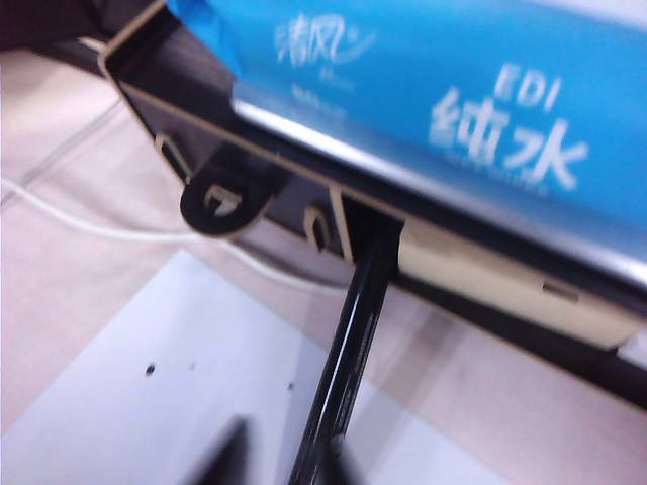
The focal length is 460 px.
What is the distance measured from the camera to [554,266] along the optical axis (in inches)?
5.18

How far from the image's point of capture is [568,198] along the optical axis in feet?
0.38

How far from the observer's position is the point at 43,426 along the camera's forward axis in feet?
0.77

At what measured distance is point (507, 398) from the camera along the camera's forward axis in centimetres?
21.7

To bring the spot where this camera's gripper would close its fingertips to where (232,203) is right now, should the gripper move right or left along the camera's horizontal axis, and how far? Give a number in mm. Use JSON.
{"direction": "left", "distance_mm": 34}

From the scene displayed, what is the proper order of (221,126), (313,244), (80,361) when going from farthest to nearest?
(80,361) > (313,244) > (221,126)

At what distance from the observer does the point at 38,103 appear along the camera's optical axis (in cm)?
35.0

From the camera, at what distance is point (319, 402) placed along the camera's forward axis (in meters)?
0.20

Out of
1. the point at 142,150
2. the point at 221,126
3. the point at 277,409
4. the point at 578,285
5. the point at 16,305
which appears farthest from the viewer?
the point at 142,150

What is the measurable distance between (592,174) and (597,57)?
0.03m

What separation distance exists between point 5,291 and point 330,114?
0.800ft

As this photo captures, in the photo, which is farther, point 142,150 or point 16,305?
point 142,150

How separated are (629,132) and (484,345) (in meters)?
0.15

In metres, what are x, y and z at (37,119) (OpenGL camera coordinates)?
(-0.216, 0.090, -0.342)

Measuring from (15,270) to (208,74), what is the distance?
19.4 centimetres

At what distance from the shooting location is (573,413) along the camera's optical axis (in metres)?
0.21

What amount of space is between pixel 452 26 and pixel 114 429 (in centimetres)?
23.3

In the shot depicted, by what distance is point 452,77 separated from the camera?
0.11m

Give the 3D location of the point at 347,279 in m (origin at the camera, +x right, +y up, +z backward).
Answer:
(0.010, -0.021, -0.253)

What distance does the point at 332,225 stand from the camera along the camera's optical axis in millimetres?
189

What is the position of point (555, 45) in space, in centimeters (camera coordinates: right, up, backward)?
(4.9, 4.2, -10.0)

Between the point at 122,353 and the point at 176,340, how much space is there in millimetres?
29

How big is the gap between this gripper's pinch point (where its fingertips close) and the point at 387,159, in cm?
8.3

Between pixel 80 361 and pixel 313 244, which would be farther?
pixel 80 361

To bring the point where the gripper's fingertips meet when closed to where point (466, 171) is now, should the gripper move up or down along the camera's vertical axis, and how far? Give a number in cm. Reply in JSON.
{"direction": "up", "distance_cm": 5.7}

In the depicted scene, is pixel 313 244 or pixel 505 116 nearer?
pixel 505 116

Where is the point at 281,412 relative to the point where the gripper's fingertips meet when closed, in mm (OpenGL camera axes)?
(-14, -47, -130)
